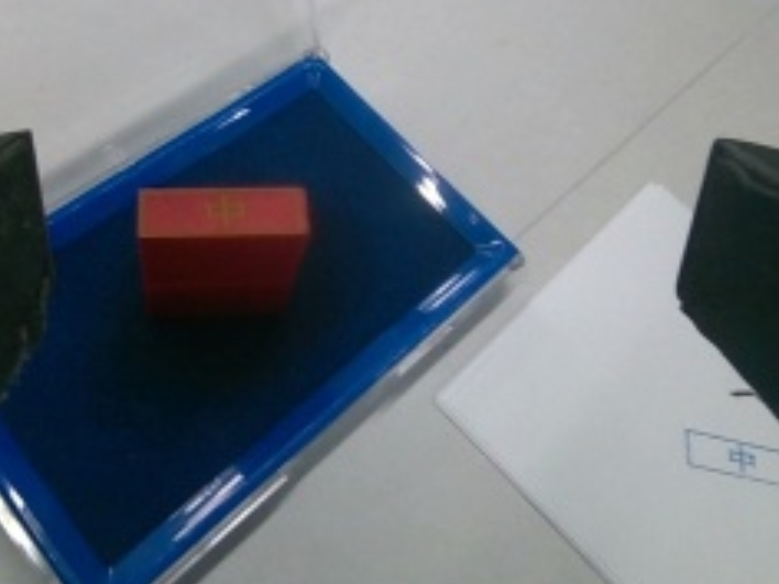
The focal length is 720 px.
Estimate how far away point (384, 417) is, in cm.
18.1
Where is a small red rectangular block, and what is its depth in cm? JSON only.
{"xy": [222, 245], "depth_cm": 13.8}
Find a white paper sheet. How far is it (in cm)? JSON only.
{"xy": [638, 447], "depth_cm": 18.7}
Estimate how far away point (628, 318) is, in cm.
20.4
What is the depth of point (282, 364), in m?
0.168
